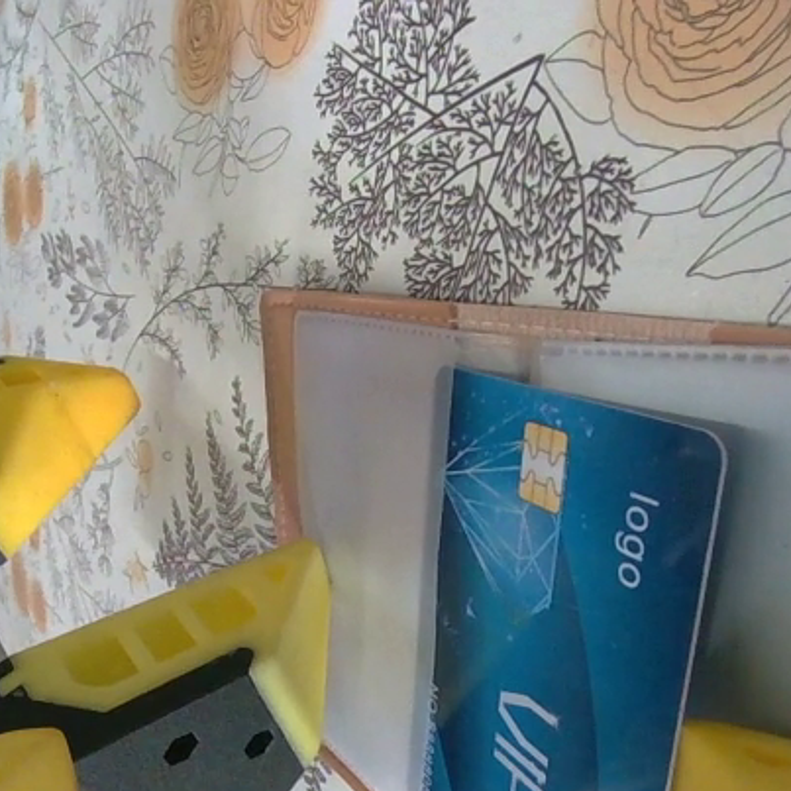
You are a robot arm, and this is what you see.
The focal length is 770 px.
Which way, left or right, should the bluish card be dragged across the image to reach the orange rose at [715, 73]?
right
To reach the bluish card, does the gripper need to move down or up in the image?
up
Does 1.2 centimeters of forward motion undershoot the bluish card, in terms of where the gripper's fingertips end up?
Yes.
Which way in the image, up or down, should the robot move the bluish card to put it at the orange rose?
up
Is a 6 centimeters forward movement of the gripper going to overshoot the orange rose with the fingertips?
Yes.
